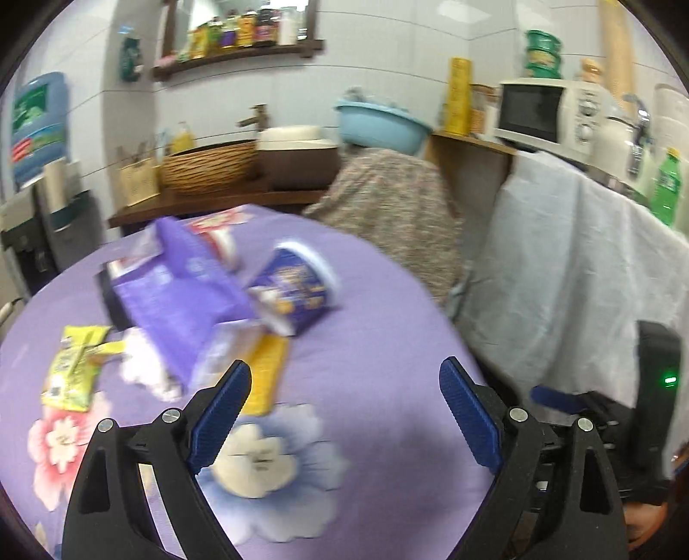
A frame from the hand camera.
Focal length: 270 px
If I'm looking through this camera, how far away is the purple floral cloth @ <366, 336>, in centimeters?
Approximately 26.2 centimeters
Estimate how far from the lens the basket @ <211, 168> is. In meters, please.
Approximately 0.650 meters
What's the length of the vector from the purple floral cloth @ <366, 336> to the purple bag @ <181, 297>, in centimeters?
Approximately 18.2 centimeters
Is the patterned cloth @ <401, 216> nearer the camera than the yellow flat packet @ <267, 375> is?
No
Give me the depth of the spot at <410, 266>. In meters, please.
Approximately 0.864 meters
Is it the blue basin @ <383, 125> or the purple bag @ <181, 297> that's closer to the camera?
The purple bag
